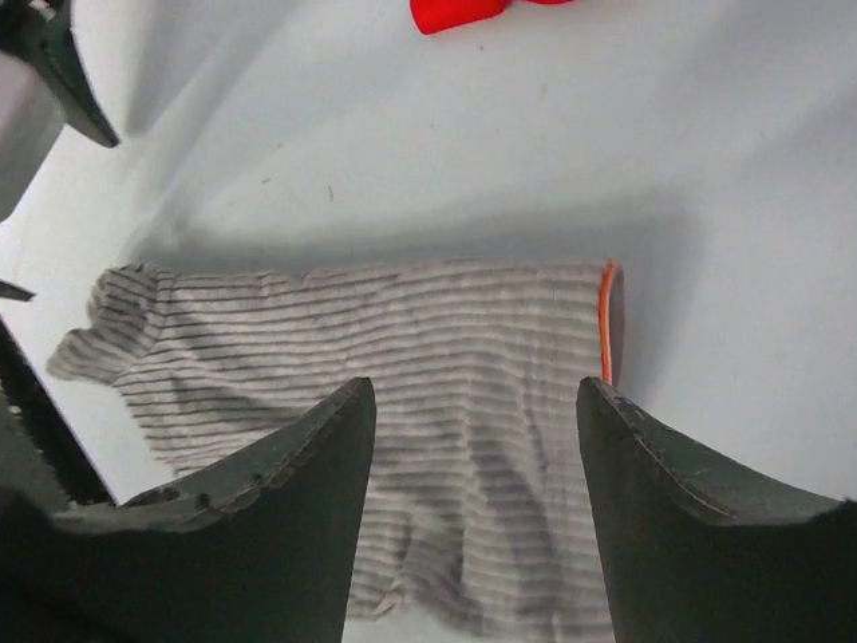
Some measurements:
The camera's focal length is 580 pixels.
[request] How much does the wrist need to advance for the fingertips to be even with the striped cloth at 222,351?
[reply] 0.09 m
[request] Would the gripper have to move left or right to meet the striped cloth at 222,351?
[reply] Left
